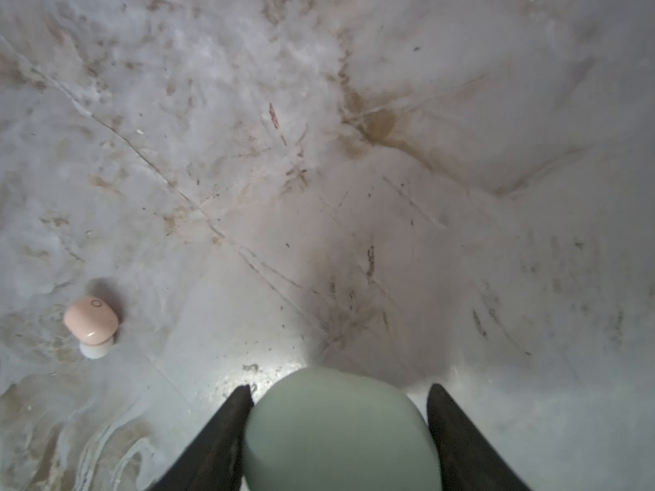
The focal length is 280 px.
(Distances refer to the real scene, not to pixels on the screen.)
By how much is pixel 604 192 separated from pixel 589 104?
0.029 m

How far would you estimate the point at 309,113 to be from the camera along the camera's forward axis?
4.29 inches

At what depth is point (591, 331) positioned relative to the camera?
97 mm

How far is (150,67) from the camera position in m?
0.120

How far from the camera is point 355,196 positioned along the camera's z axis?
10.9 cm

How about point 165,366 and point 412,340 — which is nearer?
point 412,340

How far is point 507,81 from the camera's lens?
9.3 cm

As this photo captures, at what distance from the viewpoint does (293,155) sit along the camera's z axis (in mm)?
112

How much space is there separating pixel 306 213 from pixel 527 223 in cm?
8.4

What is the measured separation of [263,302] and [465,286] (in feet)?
0.276

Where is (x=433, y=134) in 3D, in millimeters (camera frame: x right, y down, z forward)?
(40, -39, 100)

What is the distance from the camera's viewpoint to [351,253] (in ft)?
0.368

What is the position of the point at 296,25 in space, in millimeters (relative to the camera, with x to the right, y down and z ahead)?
(-12, -80, 106)

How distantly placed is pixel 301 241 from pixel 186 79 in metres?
0.080

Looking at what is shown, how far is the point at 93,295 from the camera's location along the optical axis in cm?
14.1

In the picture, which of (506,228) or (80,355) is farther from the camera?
(80,355)

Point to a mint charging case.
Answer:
(342, 429)

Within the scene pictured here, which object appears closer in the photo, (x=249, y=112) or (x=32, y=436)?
(x=249, y=112)
